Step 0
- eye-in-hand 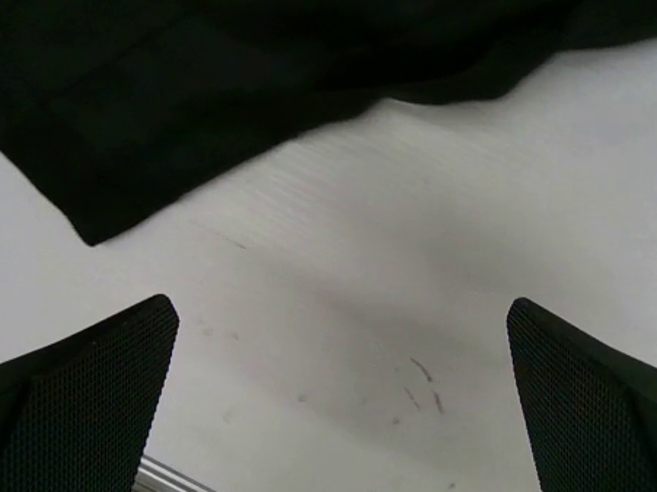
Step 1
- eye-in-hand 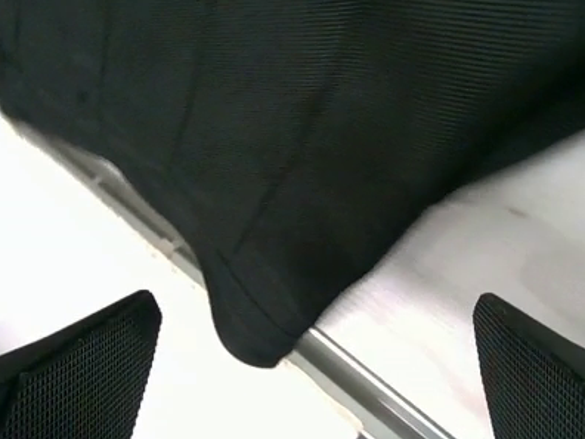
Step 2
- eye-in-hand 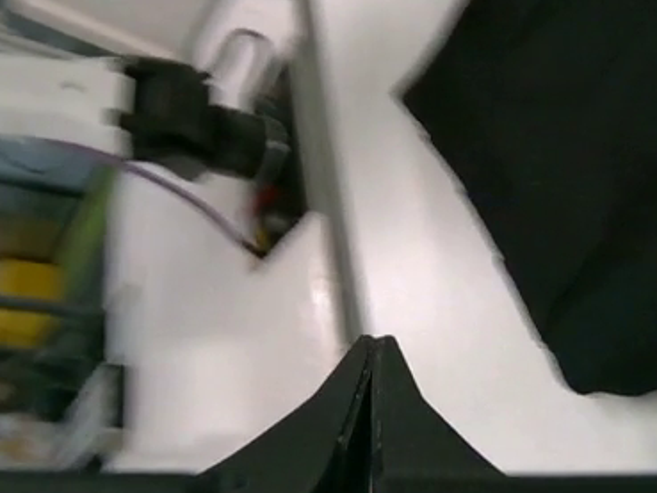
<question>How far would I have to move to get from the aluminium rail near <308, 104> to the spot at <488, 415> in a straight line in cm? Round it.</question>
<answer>~39 centimeters</answer>
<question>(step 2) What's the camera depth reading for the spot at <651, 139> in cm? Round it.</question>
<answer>~28 centimeters</answer>
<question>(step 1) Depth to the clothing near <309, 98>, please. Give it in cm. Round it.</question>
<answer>~16 centimeters</answer>
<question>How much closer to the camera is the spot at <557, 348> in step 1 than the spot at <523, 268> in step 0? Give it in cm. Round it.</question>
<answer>17 centimeters</answer>
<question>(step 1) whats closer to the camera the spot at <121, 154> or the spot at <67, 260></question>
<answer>The spot at <121, 154></answer>
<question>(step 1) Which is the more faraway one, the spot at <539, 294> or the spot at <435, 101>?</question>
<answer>The spot at <539, 294></answer>
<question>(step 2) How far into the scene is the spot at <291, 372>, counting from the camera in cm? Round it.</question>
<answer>~63 centimeters</answer>
